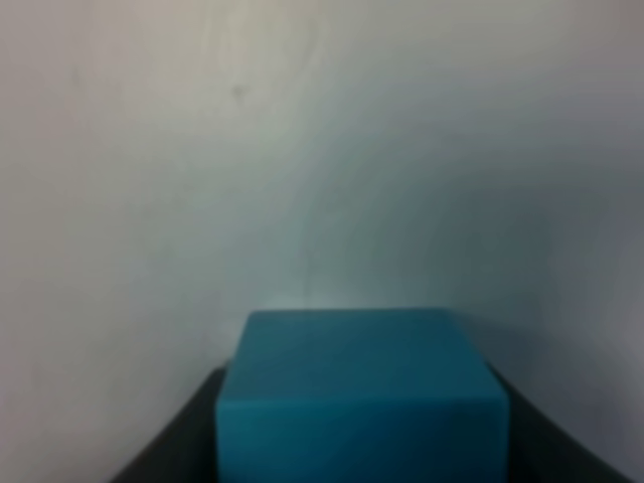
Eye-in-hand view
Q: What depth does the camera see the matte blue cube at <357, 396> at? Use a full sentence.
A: In this image, the depth of the matte blue cube at <357, 396> is roughly 9.3 cm.
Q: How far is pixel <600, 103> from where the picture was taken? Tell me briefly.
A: Pixel <600, 103> appears at a camera distance of 11.5 cm.
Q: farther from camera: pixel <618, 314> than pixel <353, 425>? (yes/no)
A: yes
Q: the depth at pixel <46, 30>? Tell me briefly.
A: The z-distance from the camera to pixel <46, 30> is 11.0 cm.
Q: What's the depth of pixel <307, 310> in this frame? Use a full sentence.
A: Relative to the camera, pixel <307, 310> sits at a depth of 12.2 cm.
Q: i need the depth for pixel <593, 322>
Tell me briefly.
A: In camera coordinates, pixel <593, 322> has a depth of 12.3 cm.
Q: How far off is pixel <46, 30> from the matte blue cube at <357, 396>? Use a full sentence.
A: The direct distance between the matte blue cube at <357, 396> and pixel <46, 30> works out to 8.4 cm.
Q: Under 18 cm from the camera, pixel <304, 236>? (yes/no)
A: yes
